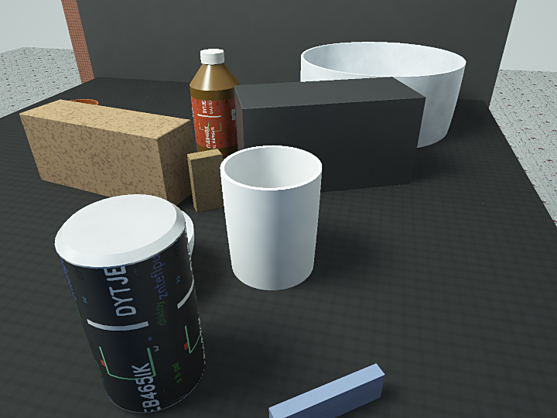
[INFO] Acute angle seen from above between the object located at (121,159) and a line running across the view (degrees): 24
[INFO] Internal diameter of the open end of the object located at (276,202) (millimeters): 75
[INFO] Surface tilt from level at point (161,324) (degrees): 90
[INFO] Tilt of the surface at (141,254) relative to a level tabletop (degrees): 45
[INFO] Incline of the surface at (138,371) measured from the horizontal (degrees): 90
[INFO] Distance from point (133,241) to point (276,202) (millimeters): 123
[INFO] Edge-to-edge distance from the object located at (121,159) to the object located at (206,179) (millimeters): 19
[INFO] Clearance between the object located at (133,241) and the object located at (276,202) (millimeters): 67
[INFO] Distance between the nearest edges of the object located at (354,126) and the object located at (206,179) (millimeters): 26
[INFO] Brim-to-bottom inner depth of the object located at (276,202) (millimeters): 92
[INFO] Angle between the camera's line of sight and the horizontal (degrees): 31
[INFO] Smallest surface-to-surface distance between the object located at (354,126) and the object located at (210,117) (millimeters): 34
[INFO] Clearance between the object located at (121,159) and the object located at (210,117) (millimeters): 82
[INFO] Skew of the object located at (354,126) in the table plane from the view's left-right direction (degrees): 10
